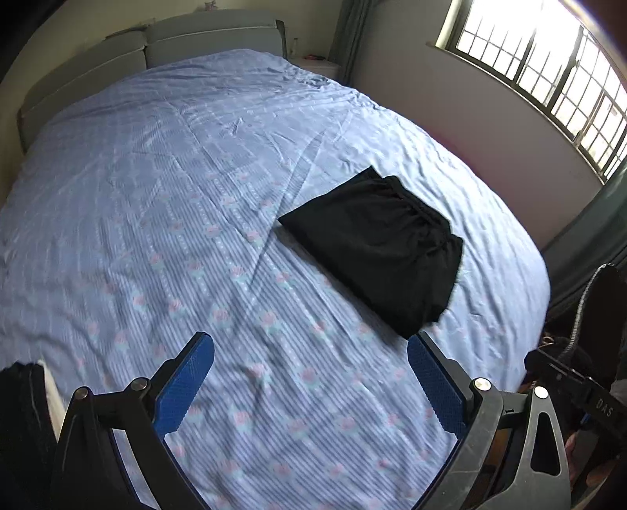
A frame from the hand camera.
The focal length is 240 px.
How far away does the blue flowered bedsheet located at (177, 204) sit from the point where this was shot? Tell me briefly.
377 millimeters, roughly.
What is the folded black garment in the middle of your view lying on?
It is lying on the blue patterned cover of the bed.
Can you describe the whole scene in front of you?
I'm looking at a bed with a grey headboard and a light blue cover that has stripes and small pinkish flower-like prints, with a black garment laid out on it. A window with bars lets in bright light at the upper right, with a dark curtain below it. Gripper jaws with blue pads reach in from the bottom, another piece of dark fabric is at the lower left edge, and part of a person's hand seems to show at the lower right.
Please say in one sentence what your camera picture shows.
It shows a bedroom where a pair of grippers is positioned over a blue-covered bed with a piece of black clothing on it.
